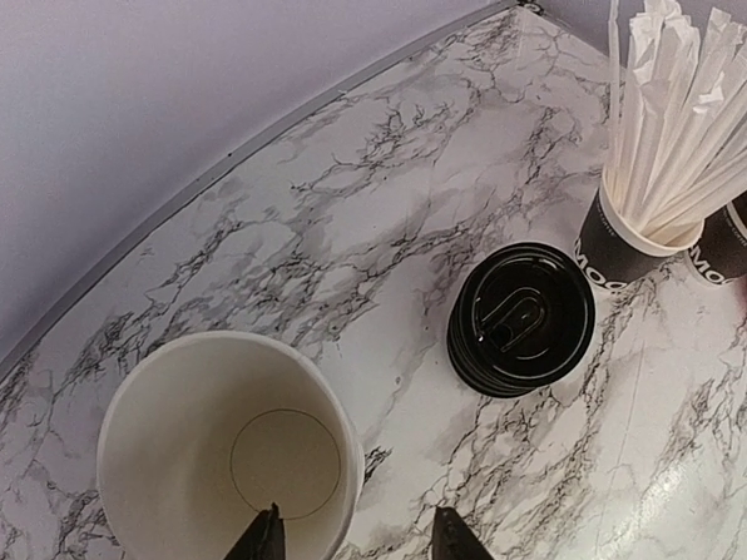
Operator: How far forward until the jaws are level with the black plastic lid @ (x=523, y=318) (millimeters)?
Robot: about 170 millimeters
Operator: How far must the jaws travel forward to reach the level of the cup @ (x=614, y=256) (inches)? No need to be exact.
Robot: about 8 inches
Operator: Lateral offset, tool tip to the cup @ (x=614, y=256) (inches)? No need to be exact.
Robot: right by 8 inches
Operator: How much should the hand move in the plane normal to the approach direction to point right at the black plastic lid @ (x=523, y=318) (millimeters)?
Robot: right by 107 millimeters, then down by 26 millimeters
